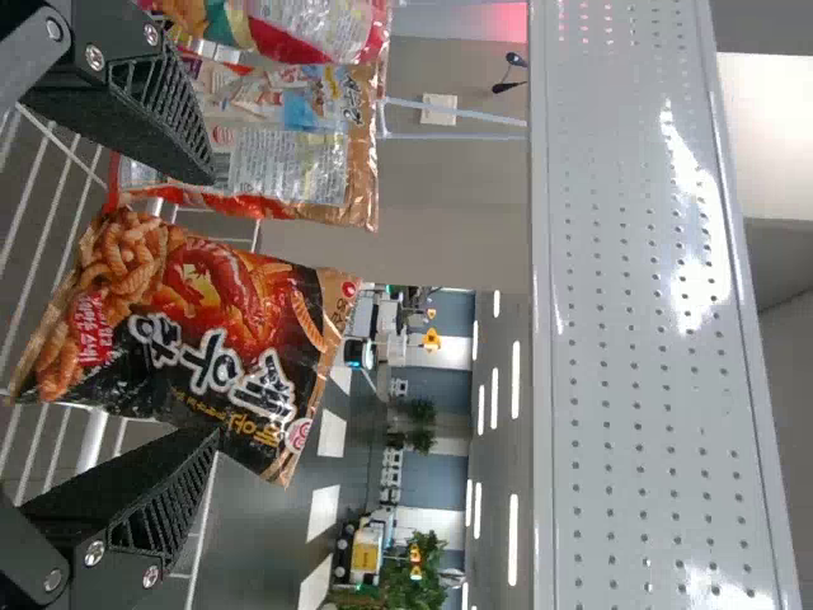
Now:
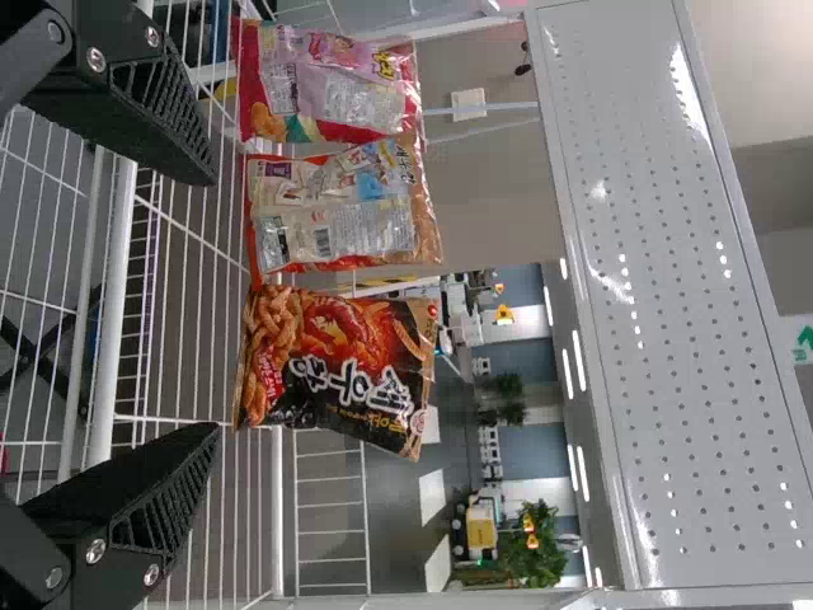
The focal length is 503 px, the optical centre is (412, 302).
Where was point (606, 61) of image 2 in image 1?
[613, 45]
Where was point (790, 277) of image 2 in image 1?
hidden
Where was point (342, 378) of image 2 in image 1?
[200, 353]
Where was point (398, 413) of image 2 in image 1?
[271, 418]
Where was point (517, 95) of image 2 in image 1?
[490, 112]
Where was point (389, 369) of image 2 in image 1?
[271, 354]
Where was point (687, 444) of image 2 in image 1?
[641, 519]
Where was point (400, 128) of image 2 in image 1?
[357, 61]
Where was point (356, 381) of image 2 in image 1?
[219, 362]
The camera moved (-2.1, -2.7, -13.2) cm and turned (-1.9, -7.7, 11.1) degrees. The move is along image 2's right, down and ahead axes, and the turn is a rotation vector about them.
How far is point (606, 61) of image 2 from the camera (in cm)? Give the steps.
In image 1: (613, 45)
Lens distortion: small
With the camera's turn undone = (613, 45) rotated by (1.9, 7.7, -11.1) degrees = (640, -36)
Disparity in y = -36 - 61 = -97 px
Pixels from centre = -36 - 302 = -338 px
Depth = (focal length * move down - pixels from centre * move ahead) / disparity = (503 * (-2.7) - (-338) * (-13.2)) / (-97) = (-1358.1 - 4461.6) / (-97) = -5819.7 / (-97) = 60.0 cm
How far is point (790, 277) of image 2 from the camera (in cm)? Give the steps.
In image 1: hidden, so can't triangulate
Depth ≈ 222.8 cm
